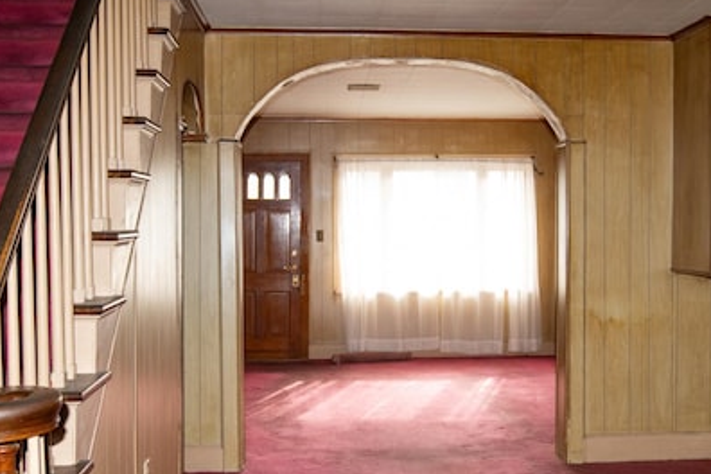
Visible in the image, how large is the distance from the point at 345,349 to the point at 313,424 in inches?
114

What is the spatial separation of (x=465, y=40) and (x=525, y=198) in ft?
14.0

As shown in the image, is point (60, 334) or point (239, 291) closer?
point (60, 334)

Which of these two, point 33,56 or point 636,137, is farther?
point 636,137

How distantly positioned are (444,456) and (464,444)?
344 millimetres

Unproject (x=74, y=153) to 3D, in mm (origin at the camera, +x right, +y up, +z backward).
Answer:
(-754, 225, -2293)

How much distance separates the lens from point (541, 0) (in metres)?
4.34

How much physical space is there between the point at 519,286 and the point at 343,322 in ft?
6.46

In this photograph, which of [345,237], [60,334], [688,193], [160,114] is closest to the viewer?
[60,334]

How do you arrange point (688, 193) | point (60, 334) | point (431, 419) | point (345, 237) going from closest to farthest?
1. point (60, 334)
2. point (688, 193)
3. point (431, 419)
4. point (345, 237)

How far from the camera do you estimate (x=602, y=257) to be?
5139 mm

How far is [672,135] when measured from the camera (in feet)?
16.9

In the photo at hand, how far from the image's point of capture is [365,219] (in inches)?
357

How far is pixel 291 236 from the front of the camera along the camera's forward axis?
9.17 metres

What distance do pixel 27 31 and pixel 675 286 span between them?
3.92 m

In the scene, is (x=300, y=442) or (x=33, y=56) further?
(x=300, y=442)

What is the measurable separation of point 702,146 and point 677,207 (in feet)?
1.50

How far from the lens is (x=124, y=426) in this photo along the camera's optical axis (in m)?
3.02

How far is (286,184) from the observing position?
9.24 meters

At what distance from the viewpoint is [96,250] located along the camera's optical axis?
8.42ft

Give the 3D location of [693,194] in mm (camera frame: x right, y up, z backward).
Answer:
(2005, 250, -4880)

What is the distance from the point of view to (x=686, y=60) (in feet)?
16.4

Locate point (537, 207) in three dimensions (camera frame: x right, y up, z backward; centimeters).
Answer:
(201, 33, -915)
